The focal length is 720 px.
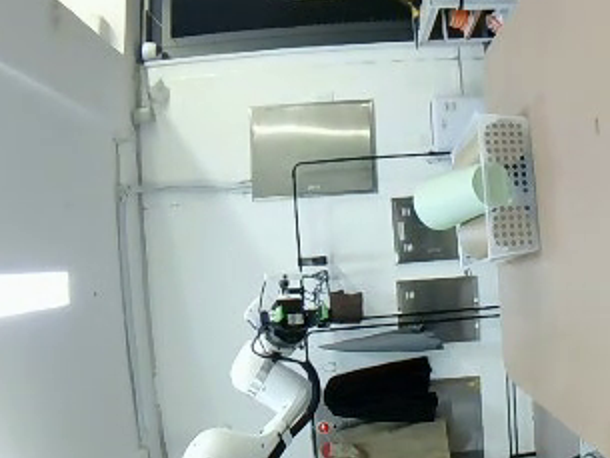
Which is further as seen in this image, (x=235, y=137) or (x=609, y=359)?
(x=235, y=137)

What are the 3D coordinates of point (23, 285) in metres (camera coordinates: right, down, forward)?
(-1.201, 0.209, 2.931)

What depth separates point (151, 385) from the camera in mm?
4244

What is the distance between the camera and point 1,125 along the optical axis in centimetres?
282.6

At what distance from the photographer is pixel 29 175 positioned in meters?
3.07

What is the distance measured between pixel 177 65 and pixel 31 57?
144.1 cm

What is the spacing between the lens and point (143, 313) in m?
4.23

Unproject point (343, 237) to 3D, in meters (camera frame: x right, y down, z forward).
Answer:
(0.224, 0.047, 4.345)

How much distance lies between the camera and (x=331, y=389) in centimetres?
416.2

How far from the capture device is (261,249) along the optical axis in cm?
436.5

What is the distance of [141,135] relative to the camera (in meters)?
4.41

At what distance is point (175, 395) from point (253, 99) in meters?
1.86

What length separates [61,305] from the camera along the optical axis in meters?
3.29

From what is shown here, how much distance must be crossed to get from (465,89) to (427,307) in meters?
1.35

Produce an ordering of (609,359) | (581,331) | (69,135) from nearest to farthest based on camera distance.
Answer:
(609,359)
(581,331)
(69,135)

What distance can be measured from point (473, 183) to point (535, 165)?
8.9 cm

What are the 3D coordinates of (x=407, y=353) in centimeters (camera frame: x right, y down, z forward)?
(60.2, 73.8, 426.2)

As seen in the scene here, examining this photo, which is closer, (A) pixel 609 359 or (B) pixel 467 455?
(A) pixel 609 359

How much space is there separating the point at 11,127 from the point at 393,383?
253.4 centimetres

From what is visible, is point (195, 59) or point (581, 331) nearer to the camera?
point (581, 331)

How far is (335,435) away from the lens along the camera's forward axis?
4188mm

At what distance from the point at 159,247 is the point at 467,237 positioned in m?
3.51

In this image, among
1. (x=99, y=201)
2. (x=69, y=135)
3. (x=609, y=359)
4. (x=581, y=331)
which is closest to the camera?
(x=609, y=359)
